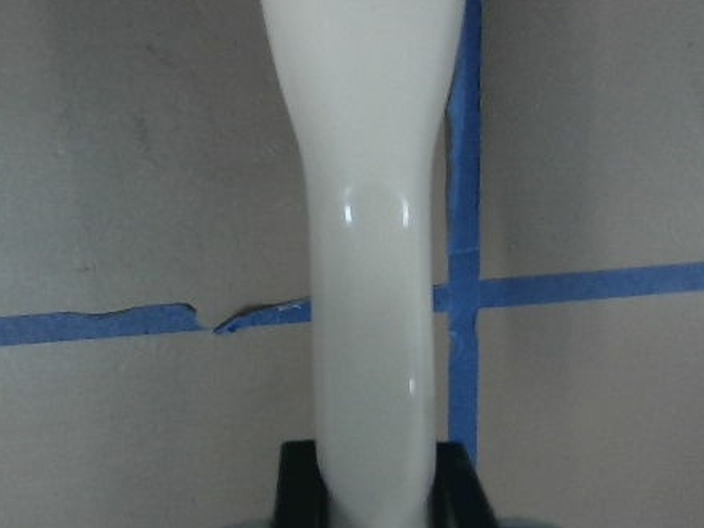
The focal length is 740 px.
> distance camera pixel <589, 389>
255 mm
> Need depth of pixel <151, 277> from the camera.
226 mm
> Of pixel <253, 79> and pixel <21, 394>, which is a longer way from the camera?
pixel <21, 394>
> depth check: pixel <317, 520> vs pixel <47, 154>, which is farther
pixel <47, 154>
